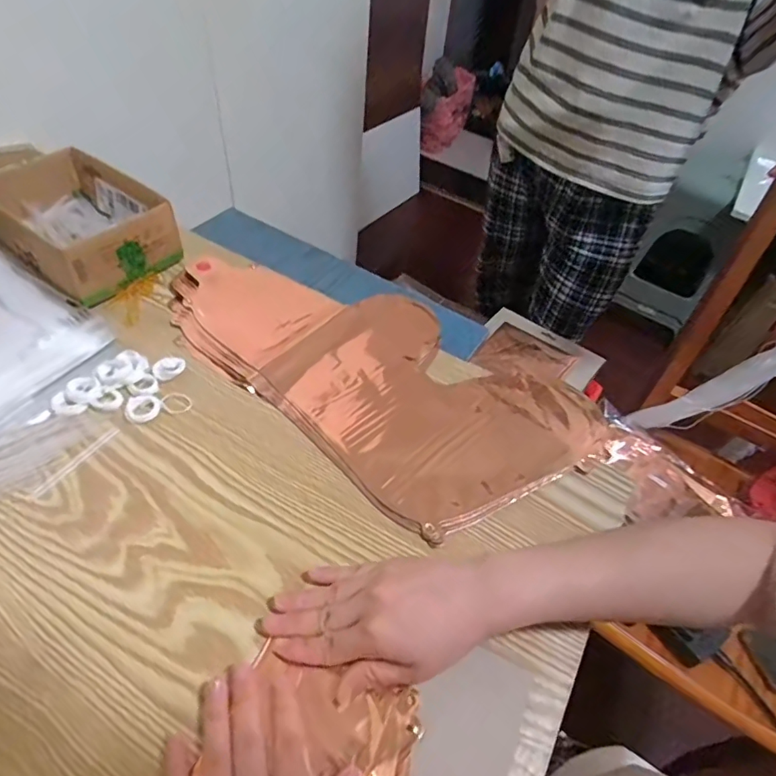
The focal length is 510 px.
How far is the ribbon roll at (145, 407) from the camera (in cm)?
44.1
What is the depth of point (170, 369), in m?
0.468
